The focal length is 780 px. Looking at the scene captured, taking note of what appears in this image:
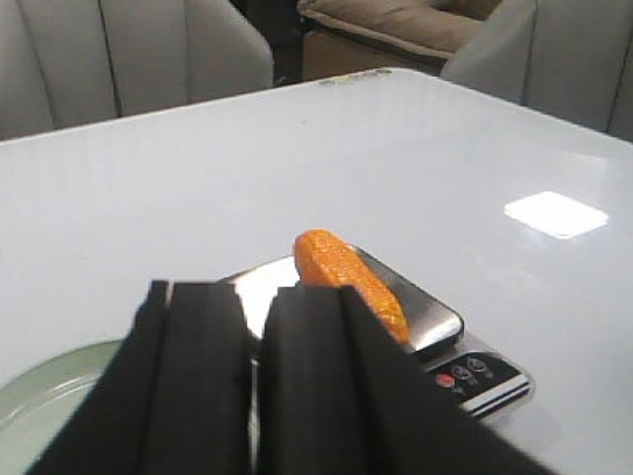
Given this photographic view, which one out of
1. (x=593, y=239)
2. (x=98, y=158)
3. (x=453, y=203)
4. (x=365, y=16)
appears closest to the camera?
(x=593, y=239)

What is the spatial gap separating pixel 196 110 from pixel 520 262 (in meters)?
0.493

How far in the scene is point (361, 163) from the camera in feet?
2.889

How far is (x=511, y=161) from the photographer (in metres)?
0.905

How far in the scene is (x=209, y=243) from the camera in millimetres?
705

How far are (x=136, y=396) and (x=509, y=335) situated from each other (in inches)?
21.57

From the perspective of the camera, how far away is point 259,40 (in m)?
1.272

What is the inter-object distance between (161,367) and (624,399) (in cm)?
51.6

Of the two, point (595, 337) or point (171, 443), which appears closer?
point (171, 443)

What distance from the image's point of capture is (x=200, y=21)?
127.1cm

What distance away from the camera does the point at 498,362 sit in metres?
0.541

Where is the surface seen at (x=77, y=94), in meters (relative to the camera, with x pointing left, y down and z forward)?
(0.385, -0.228, 1.222)

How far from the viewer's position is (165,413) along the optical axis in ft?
0.281

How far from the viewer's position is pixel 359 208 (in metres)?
0.784

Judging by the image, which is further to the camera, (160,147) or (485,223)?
(160,147)

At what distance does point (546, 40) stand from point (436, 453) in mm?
1232

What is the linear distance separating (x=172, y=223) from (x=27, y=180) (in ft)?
0.611

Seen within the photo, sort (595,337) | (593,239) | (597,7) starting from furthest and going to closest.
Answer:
(597,7), (593,239), (595,337)

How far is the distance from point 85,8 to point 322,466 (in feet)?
4.126

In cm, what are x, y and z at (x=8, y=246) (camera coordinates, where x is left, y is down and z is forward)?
(27.3, 0.8, 68.3)

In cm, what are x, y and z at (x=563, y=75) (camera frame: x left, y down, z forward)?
(-38.4, -25.3, 123.7)

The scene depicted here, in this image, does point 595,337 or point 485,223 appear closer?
point 595,337

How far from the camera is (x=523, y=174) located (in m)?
0.874
